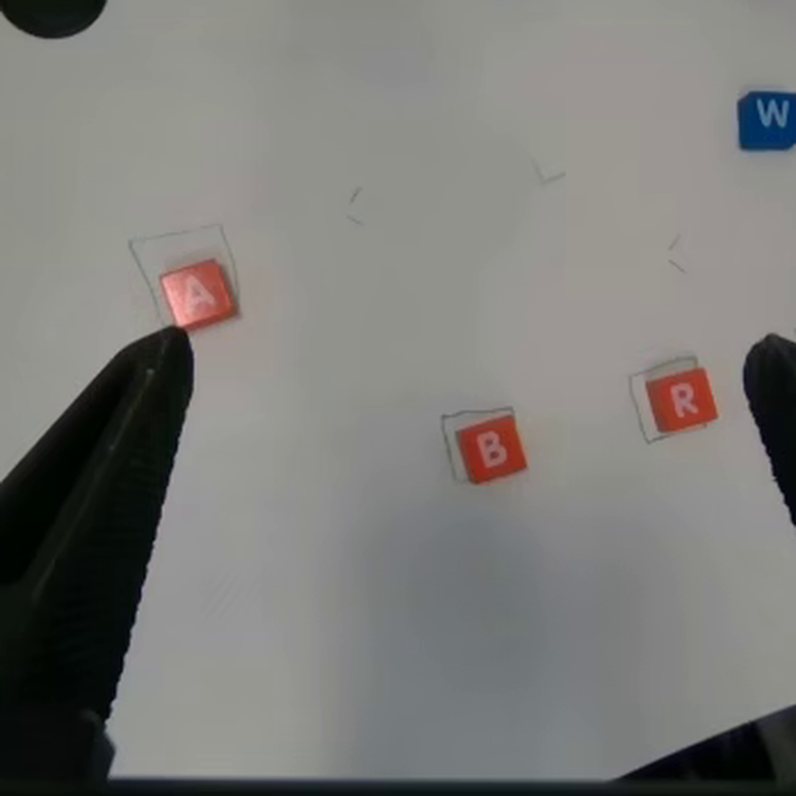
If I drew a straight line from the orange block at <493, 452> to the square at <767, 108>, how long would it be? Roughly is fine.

about 254 mm

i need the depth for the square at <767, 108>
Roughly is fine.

about 419 mm

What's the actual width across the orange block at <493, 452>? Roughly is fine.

about 30 mm

